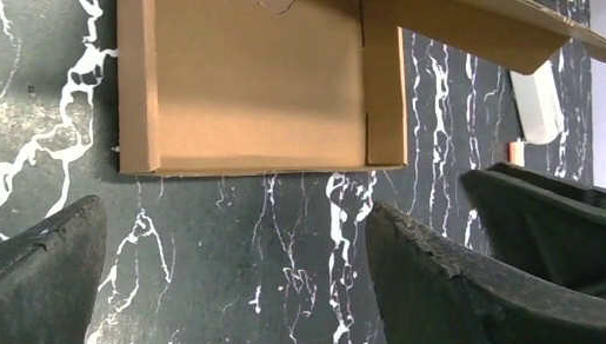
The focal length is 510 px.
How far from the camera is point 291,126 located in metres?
0.326

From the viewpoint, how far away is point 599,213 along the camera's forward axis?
0.845 ft

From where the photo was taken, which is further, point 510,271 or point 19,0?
point 19,0

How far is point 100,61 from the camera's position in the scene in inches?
9.35

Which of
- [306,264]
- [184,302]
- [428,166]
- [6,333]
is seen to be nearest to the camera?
[6,333]

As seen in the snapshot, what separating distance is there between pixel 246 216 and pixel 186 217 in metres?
0.042

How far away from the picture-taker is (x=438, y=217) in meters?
0.455

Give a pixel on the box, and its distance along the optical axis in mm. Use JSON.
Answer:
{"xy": [259, 84], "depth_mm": 307}

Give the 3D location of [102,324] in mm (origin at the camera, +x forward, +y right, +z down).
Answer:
(237, -96, 73)

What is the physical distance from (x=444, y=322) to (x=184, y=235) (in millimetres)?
196

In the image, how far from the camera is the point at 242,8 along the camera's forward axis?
29.4 centimetres

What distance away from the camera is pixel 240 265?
0.977 ft

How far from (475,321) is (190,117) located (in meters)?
0.213

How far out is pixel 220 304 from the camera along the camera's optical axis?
287 mm

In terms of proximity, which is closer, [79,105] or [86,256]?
[86,256]

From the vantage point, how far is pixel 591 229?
0.262 meters

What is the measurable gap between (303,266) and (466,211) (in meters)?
0.218

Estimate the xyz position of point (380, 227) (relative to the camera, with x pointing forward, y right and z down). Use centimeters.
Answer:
(13.6, 2.0, 1.4)
